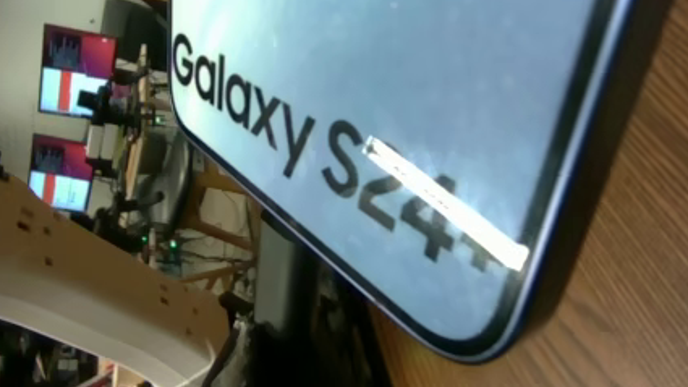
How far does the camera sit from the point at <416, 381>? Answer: About 0.42 m.
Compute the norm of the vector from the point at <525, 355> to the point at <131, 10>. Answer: It's about 3.41 m.
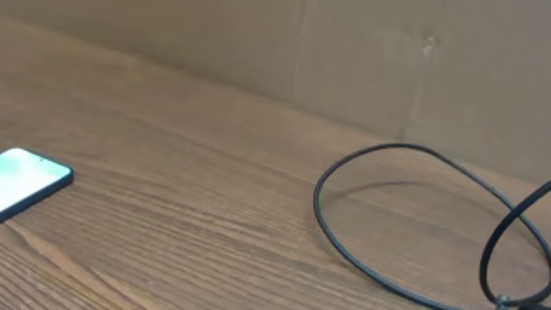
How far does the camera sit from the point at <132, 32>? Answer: About 0.82 m.
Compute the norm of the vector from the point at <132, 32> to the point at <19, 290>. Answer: It's about 0.54 m.
